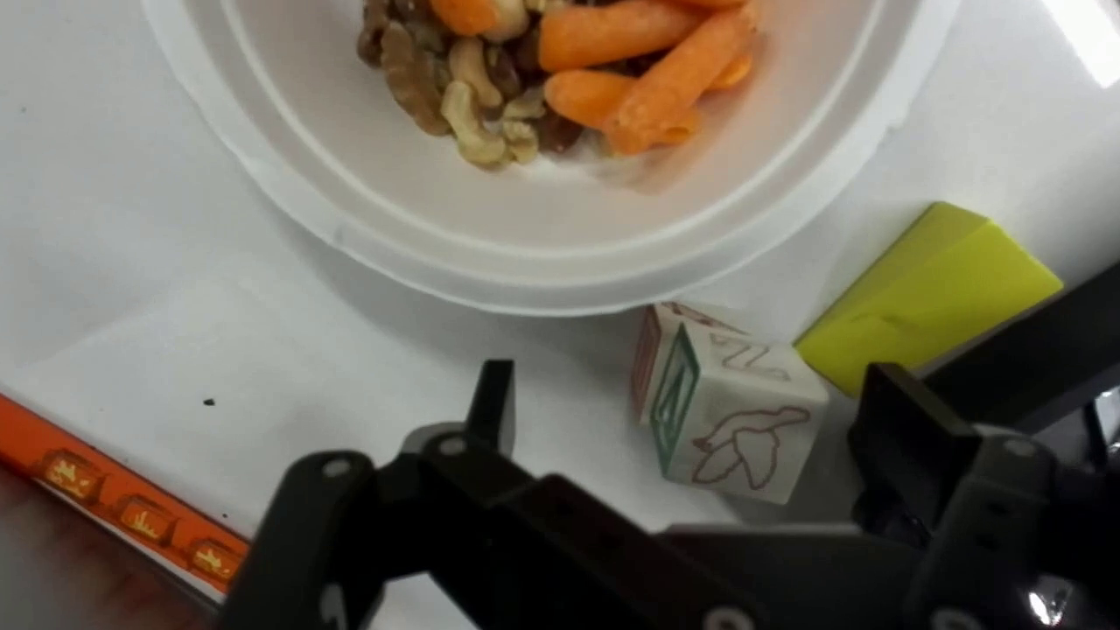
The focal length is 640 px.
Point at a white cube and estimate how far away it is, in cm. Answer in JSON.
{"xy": [744, 428], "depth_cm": 14.2}
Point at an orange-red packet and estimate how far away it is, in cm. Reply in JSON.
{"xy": [140, 516], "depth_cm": 21.8}
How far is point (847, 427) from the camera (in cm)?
21.1
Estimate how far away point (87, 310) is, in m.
0.199
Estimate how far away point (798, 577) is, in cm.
8.7
